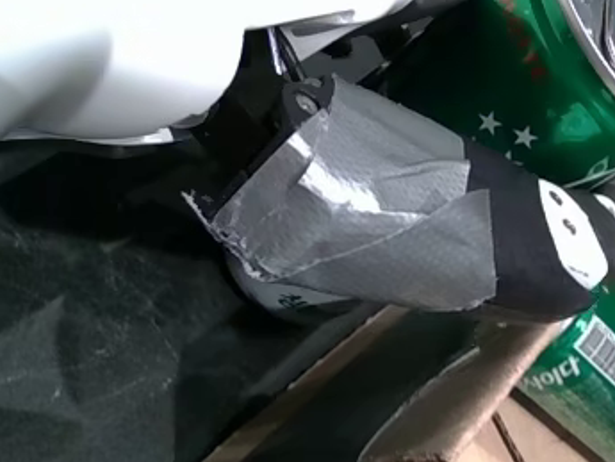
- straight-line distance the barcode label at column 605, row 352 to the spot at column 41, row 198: 176mm
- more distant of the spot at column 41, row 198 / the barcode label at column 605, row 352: the barcode label at column 605, row 352
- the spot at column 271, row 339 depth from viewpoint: 219mm
